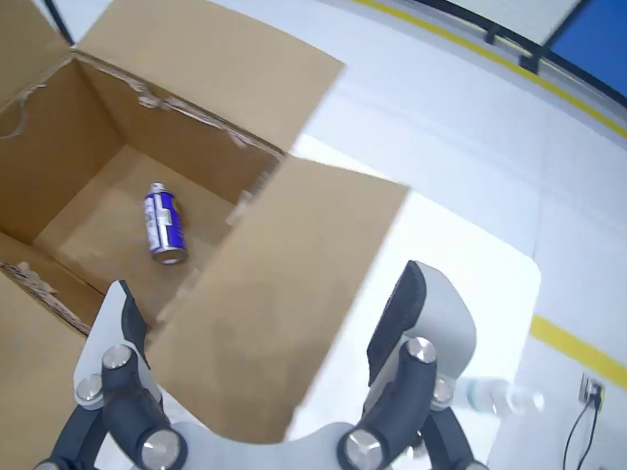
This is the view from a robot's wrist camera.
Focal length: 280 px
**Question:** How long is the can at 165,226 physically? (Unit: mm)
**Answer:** 119 mm

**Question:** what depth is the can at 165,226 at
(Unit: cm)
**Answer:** 36.2 cm

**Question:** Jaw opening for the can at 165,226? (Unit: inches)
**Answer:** 1.8 in

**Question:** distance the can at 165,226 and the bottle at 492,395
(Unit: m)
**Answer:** 0.422 m

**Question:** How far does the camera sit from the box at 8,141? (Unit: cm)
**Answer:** 29.9 cm

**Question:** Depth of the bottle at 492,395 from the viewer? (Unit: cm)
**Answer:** 27.1 cm

